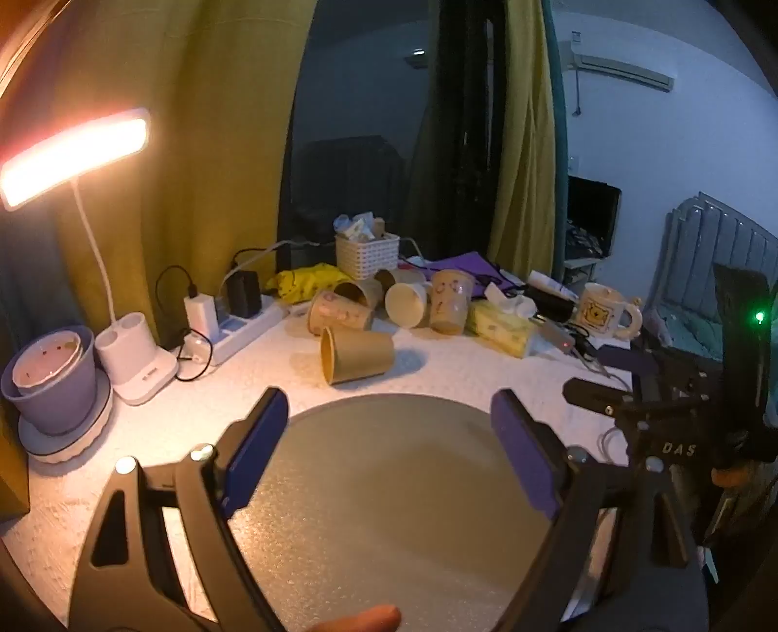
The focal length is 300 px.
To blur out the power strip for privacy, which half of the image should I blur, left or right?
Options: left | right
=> left
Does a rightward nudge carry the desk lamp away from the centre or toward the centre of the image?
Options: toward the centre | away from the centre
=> toward the centre
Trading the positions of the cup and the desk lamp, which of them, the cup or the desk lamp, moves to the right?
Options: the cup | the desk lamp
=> the desk lamp
